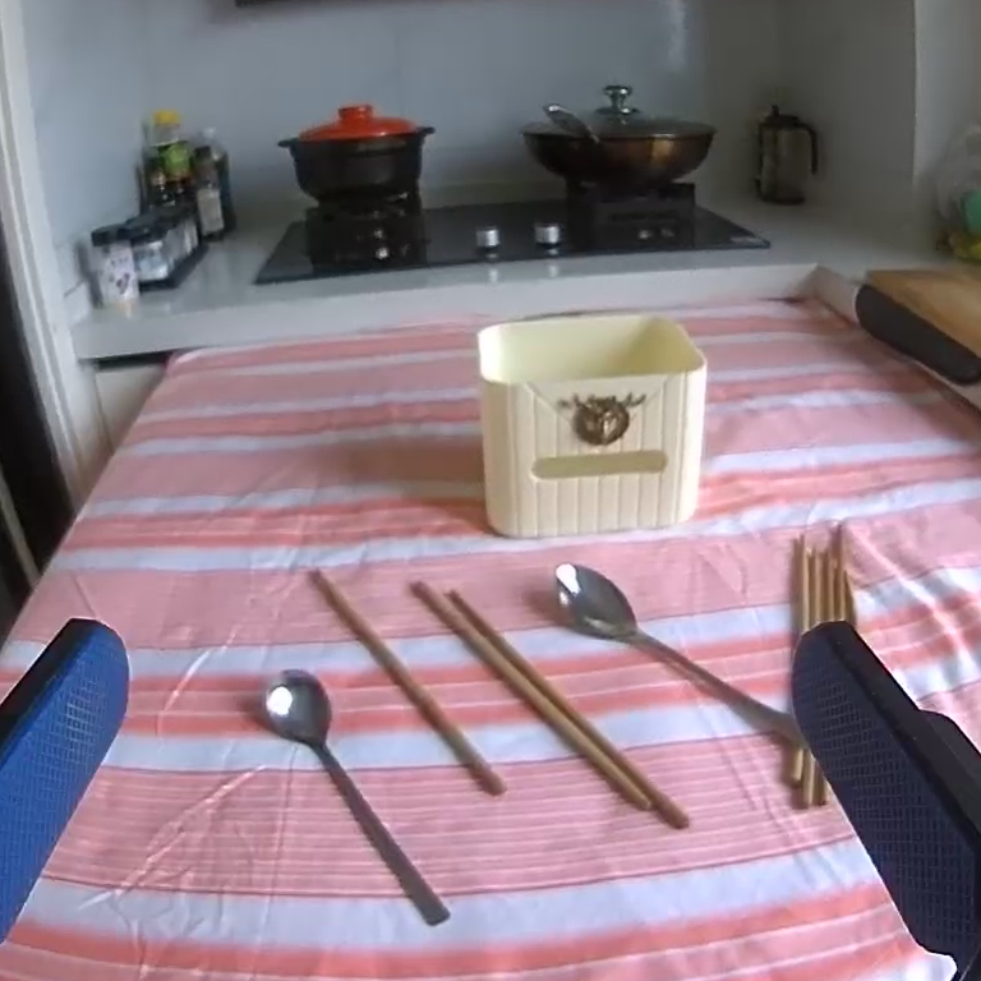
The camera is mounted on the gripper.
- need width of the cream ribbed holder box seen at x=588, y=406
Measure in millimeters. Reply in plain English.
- The span of the cream ribbed holder box seen at x=588, y=406 from edge to edge is 155 millimeters.
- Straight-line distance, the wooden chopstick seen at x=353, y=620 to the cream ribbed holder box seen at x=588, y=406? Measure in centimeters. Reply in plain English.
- The distance of the wooden chopstick seen at x=353, y=620 from the cream ribbed holder box seen at x=588, y=406 is about 21.1 centimeters.
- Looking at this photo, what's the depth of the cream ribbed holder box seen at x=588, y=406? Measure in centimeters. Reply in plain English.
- The depth of the cream ribbed holder box seen at x=588, y=406 is 52.8 centimeters.
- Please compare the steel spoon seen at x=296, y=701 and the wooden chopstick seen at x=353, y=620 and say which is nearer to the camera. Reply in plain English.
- The steel spoon seen at x=296, y=701 and the wooden chopstick seen at x=353, y=620 differ in depth, and the closer of them is the steel spoon.
